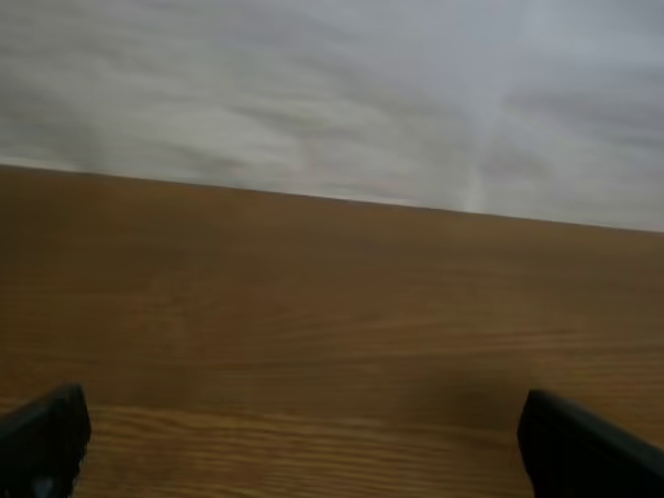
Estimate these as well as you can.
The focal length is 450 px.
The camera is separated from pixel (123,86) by 554 millimetres.
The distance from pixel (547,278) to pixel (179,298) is 410 millimetres.
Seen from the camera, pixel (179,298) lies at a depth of 400 millimetres.
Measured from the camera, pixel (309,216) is 585 millimetres away.
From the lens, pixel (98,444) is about 266 millimetres away.
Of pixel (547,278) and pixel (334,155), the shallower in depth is pixel (547,278).
